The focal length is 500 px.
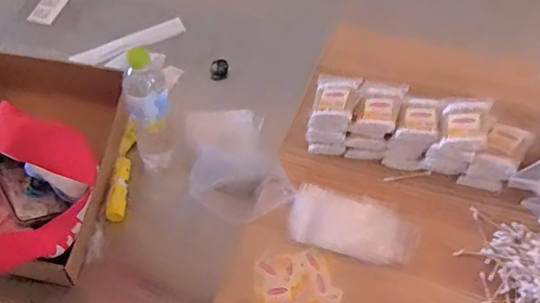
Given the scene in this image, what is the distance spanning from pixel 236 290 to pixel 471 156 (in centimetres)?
37.9

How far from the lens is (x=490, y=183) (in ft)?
2.65

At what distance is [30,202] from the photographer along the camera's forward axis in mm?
682

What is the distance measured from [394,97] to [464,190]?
0.18 metres

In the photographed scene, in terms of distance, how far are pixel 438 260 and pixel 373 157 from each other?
19.0cm

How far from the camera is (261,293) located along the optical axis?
673mm

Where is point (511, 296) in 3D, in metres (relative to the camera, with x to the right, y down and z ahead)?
(0.313, 0.194, 0.684)

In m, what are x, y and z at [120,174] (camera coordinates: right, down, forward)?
(-0.266, 0.041, 0.865)

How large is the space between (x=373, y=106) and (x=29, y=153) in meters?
0.50

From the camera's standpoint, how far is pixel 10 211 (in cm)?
67.8

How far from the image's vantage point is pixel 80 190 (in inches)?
27.57

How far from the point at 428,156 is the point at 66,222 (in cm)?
54.0

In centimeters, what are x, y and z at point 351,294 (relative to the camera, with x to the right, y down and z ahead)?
(10.8, 19.7, 68.5)

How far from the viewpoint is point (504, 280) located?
2.288ft

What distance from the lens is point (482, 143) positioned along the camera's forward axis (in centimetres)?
74.4

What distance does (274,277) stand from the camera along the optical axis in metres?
0.69

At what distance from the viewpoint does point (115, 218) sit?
0.81 meters
